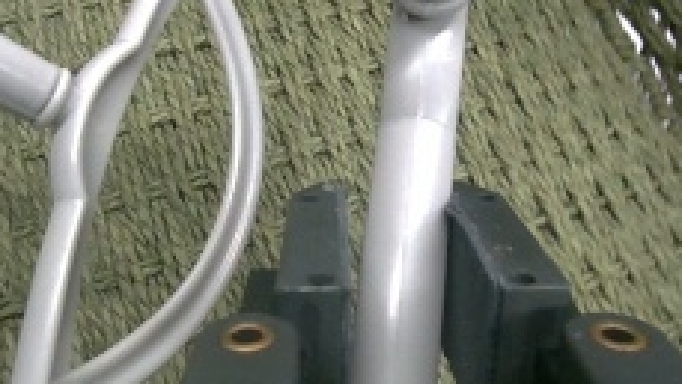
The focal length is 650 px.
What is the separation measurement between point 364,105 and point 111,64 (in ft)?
0.341

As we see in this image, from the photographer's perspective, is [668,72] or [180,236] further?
[668,72]

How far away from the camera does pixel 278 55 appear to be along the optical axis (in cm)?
22.6

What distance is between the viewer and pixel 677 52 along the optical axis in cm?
22.6

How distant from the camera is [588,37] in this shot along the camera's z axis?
24.3cm

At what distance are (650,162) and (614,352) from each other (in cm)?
17.5

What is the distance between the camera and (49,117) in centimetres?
12.2

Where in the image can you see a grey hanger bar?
[424,58]

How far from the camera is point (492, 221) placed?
94 millimetres

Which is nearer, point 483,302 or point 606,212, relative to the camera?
point 483,302

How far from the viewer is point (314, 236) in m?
0.089

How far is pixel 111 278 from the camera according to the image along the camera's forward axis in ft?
0.609

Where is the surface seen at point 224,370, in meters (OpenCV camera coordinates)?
(-0.012, 0.018, 0.065)

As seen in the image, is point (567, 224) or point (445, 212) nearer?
point (445, 212)

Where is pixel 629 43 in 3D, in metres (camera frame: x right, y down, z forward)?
(0.108, -0.056, 0.241)

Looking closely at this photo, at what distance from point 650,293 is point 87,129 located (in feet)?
0.564

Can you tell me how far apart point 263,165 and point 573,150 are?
10.6 cm

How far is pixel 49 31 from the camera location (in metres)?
0.218
